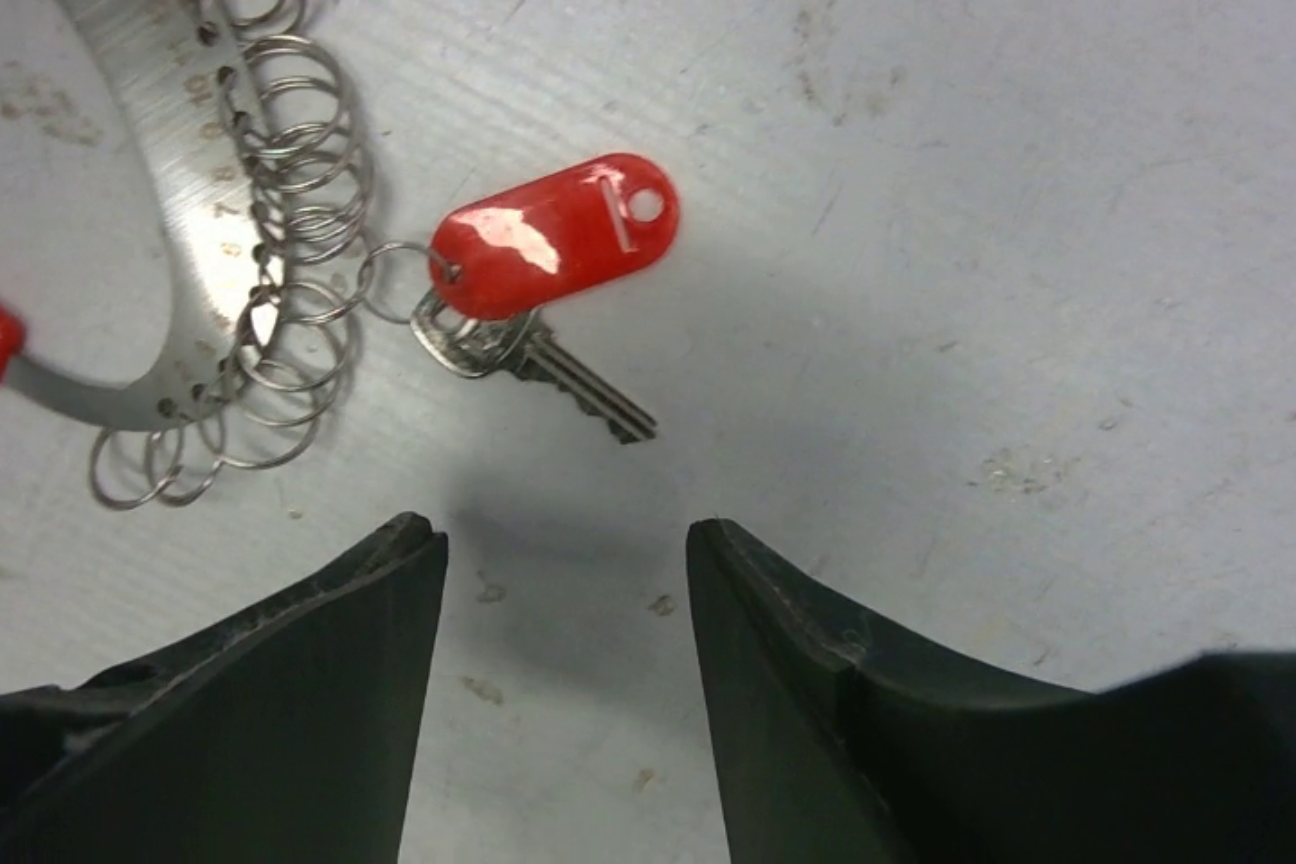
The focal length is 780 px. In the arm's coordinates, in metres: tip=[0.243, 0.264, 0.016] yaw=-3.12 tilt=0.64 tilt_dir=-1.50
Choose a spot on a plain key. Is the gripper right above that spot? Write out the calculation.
Plain key: pixel (576, 389)
Going straight down, the gripper lands at: (565, 503)
Offset right in the image ~ 0.003 m
Offset up in the image ~ 0.025 m
Image right, in the arm's axes = (cos(yaw), sin(yaw)) = (cos(-3.12), sin(-3.12)) = (-1.000, -0.022)
Image up, in the arm's axes = (-sin(yaw), cos(yaw)) = (0.022, -1.000)
Move = offset right * image right + offset up * image up = 0.003 * (-1.000, -0.022) + 0.025 * (0.022, -1.000) = (-0.002, -0.025) m
Goal = tip + move = (0.243, 0.264) + (-0.002, -0.025) = (0.241, 0.239) m
Length of the move = sqrt((-0.002)**2 + (-0.025)**2) = 0.025 m
Lined up (within 0.02 m)? 0.025 >= 0.02, so no
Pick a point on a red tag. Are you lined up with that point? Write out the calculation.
Red tag: pixel (551, 234)
Going straight down, the gripper lands at: (565, 503)
Offset right in the image ~ -0.002 m
Offset up in the image ~ 0.054 m
Image right, in the arm's axes = (cos(yaw), sin(yaw)) = (cos(-3.12), sin(-3.12)) = (-1.000, -0.022)
Image up, in the arm's axes = (-sin(yaw), cos(yaw)) = (0.022, -1.000)
Move = offset right * image right + offset up * image up = -0.002 * (-1.000, -0.022) + 0.054 * (0.022, -1.000) = (0.003, -0.054) m
Goal = tip + move = (0.243, 0.264) + (0.003, -0.054) = (0.246, 0.210) m
Length of the move = sqrt(0.003**2 + (-0.054)**2) = 0.054 m
Lined up (within 0.02 m)? 0.054 >= 0.02, so no
